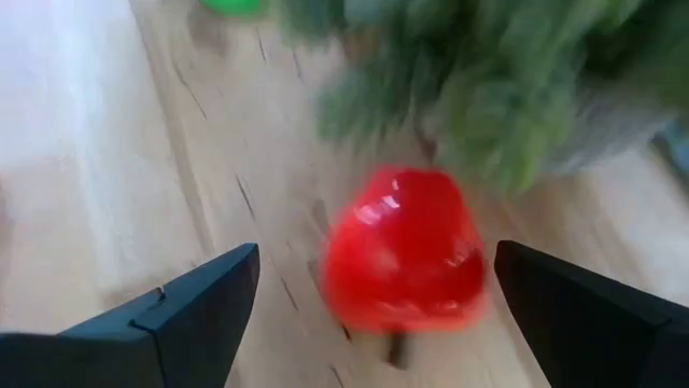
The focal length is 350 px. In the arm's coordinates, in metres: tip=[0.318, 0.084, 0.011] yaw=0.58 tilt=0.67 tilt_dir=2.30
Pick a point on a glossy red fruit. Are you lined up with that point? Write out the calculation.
Glossy red fruit: pixel (404, 248)
Where the gripper would land, going straight down: (385, 253)
Error right in the picture ≈ 0.006 m
Error up in the picture ≈ 0.000 m
Picture right, in the arm's axes = (cos(yaw), sin(yaw)) = (cos(0.58), sin(0.58)) = (0.836, 0.548)
Picture up, in the arm's axes = (-sin(yaw), cos(yaw)) = (-0.548, 0.836)
Move = error right × picture right + error up × picture up = 0.006 × (0.836, 0.548) + 0.000 × (-0.548, 0.836) = (0.005, 0.003) m
New position = tip + move = (0.318, 0.084) + (0.005, 0.003) = (0.323, 0.087) m
Distance to move = √(0.005² + 0.003²) = 0.006 m
Lined up (within 0.02 m)? 0.006 < 0.02, so yes
